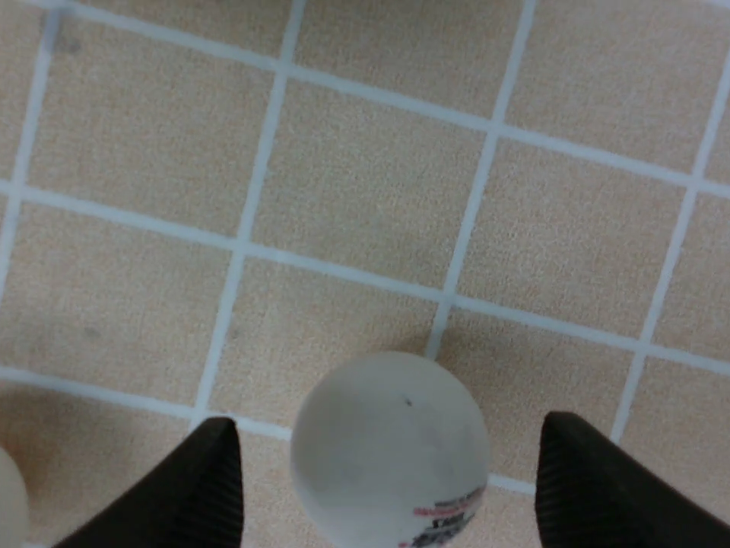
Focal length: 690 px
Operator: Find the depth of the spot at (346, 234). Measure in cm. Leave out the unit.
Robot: 15.4
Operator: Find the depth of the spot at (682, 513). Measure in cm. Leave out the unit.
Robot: 8.2
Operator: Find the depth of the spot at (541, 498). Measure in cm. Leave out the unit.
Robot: 11.6
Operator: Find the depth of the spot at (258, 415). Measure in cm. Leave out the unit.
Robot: 15.8
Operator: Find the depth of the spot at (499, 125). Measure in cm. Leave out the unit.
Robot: 15.5
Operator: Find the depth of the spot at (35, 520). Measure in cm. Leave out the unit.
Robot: 15.6
